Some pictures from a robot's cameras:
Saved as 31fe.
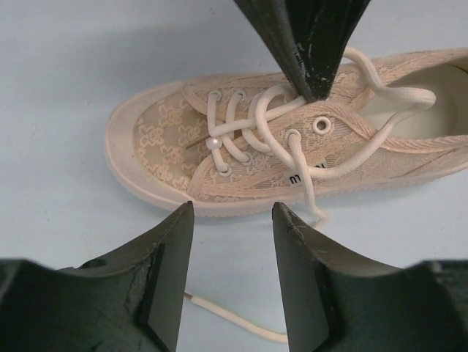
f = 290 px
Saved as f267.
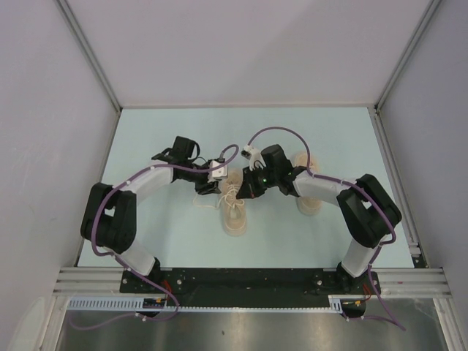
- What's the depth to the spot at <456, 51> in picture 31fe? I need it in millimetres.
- 133mm.
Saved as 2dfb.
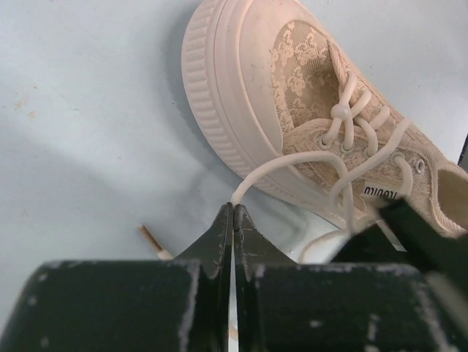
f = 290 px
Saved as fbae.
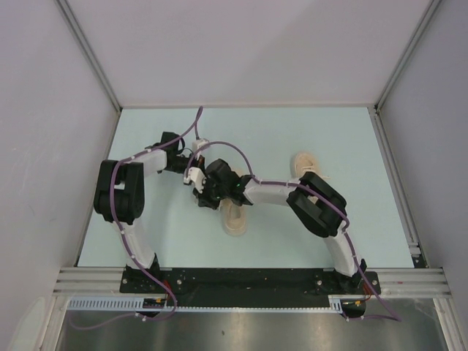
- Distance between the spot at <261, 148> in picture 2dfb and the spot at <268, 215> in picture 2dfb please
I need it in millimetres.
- 71mm.
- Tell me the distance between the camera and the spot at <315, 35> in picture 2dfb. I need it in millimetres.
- 156mm.
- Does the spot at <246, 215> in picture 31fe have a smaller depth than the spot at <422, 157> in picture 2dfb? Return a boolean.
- False
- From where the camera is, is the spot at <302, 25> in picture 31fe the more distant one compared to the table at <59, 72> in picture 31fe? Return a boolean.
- False
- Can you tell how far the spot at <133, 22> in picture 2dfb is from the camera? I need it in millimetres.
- 151mm.
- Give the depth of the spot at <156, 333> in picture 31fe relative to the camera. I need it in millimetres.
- 81mm.
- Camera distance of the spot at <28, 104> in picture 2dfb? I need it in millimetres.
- 129mm.
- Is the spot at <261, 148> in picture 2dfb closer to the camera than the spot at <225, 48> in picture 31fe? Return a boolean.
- True
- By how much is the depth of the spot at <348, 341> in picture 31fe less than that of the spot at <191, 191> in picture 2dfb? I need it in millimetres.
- 112mm.
